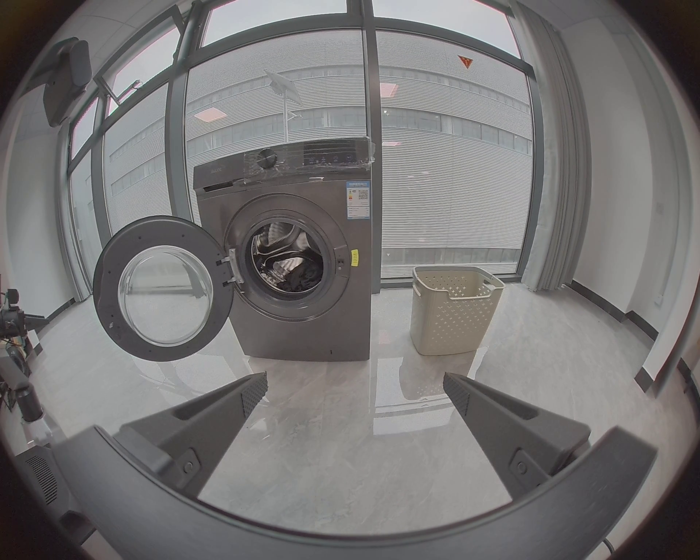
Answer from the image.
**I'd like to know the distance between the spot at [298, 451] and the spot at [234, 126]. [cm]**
179.6

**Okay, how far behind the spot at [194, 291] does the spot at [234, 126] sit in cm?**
47.1

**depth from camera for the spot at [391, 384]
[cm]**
68.1

